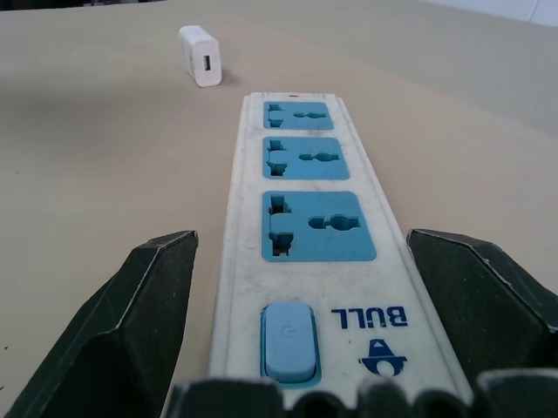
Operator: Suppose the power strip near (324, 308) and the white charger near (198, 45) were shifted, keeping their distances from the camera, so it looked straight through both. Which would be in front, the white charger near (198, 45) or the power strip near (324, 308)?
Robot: The power strip
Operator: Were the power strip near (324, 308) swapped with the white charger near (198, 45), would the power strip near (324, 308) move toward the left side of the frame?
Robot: Yes
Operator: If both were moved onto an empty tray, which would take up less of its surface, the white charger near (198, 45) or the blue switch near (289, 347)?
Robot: The blue switch
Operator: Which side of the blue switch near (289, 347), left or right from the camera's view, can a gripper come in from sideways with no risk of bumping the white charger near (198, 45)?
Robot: Right
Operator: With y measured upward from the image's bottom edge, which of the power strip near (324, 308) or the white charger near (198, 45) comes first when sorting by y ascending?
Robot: The power strip
